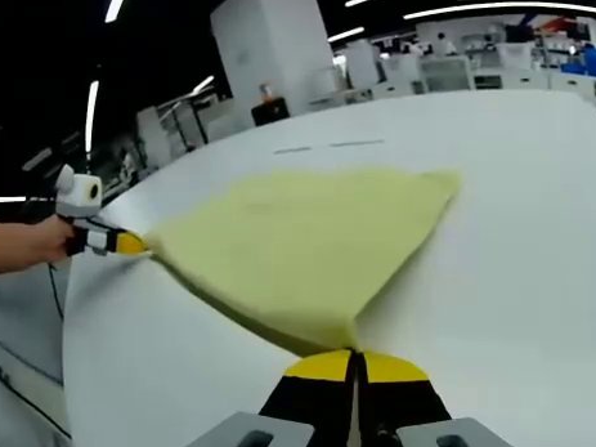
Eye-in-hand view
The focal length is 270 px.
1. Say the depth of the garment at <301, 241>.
20.2 cm
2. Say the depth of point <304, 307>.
14.3 cm
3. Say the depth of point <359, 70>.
229.8 cm
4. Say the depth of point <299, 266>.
17.8 cm
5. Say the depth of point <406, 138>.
39.0 cm
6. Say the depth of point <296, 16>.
291.4 cm
